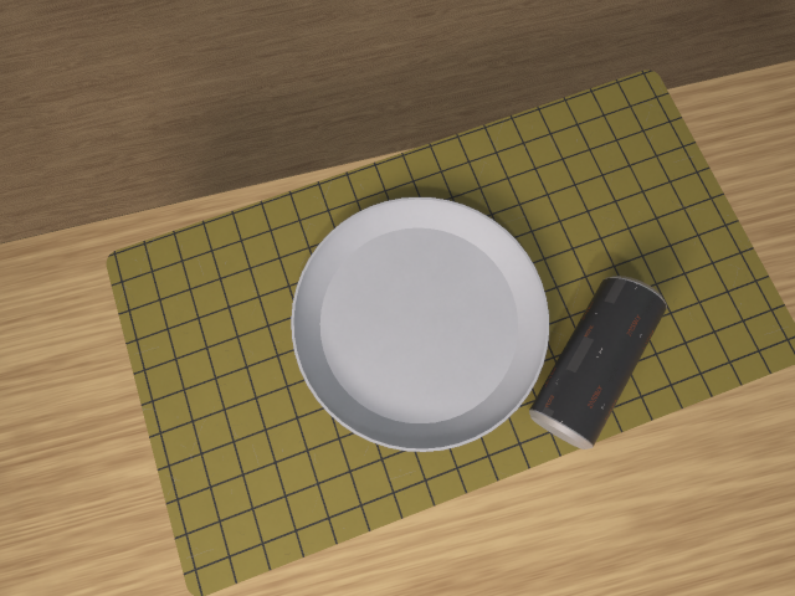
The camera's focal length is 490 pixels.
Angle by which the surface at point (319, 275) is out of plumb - 44°
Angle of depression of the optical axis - 78°
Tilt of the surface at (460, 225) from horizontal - 45°
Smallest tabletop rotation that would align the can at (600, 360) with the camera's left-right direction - 58°
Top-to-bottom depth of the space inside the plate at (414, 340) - 0.8 in
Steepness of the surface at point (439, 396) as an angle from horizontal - 0°
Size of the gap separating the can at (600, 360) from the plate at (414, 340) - 0.3 in
